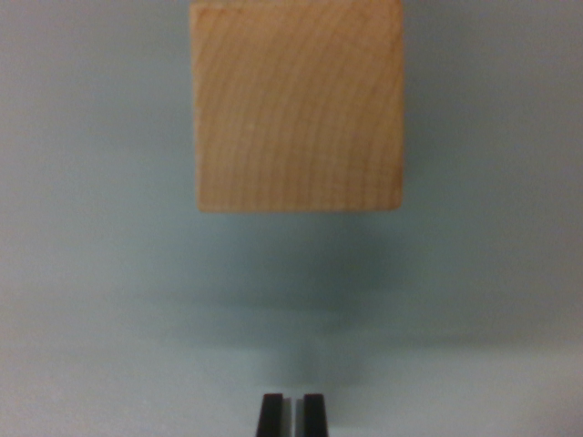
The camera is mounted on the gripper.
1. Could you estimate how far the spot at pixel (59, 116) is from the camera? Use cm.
It's about 15.7 cm away.
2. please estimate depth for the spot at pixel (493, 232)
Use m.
Roughly 0.161 m from the viewpoint.
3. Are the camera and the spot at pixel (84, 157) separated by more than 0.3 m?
no
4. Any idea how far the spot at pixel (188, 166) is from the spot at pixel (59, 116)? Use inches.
Around 1.5 in, point to point.
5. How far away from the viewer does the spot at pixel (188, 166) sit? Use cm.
15.8 cm or so.
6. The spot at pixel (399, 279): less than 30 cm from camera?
yes
